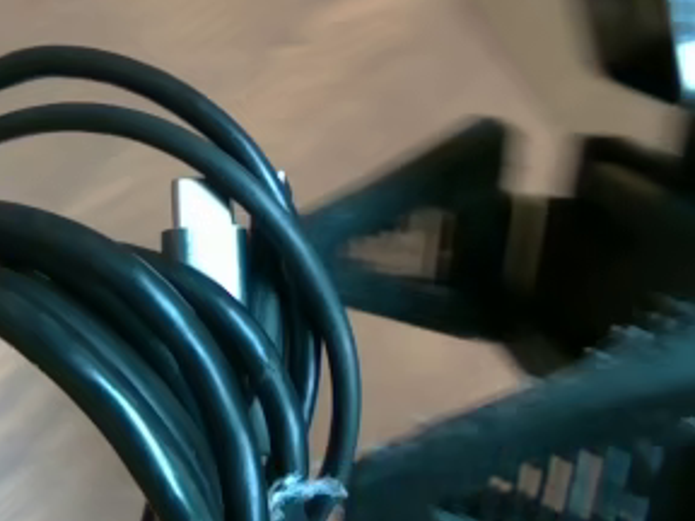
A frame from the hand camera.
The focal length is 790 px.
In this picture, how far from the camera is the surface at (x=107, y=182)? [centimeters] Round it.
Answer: Approximately 45 cm.
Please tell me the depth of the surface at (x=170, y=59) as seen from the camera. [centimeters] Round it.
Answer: Approximately 53 cm.
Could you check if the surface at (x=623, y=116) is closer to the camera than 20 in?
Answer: No.
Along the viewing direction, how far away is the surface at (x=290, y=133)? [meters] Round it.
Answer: Approximately 0.58 m.
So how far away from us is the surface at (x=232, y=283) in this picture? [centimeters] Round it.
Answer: Approximately 10 cm.
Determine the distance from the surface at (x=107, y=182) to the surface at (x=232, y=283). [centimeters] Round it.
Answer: Approximately 38 cm.
